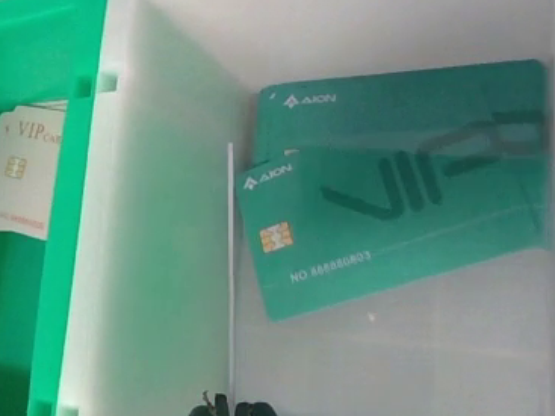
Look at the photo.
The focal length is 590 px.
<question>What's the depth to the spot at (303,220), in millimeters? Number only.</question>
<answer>201</answer>
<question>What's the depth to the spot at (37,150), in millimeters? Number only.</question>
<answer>245</answer>
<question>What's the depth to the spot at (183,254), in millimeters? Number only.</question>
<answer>180</answer>
